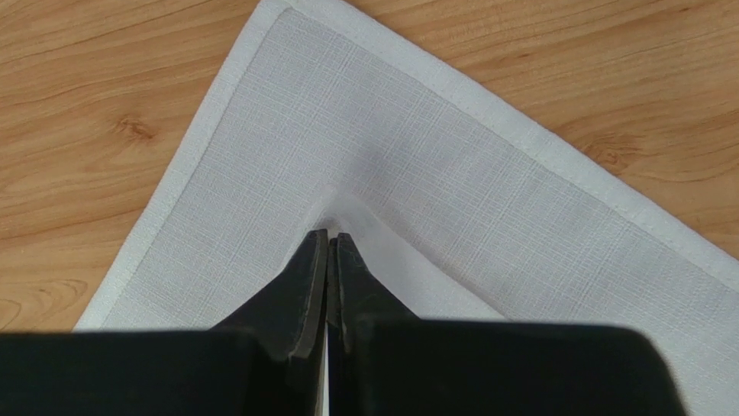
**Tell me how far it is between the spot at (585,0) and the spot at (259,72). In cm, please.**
Estimated: 11.5 cm.

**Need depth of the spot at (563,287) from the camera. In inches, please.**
7.1 in from the camera.

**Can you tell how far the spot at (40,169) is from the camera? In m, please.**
0.185 m.

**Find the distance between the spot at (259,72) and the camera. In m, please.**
It's about 0.176 m away.

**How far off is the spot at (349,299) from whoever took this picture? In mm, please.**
93 mm from the camera.

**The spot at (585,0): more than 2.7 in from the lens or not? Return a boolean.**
True

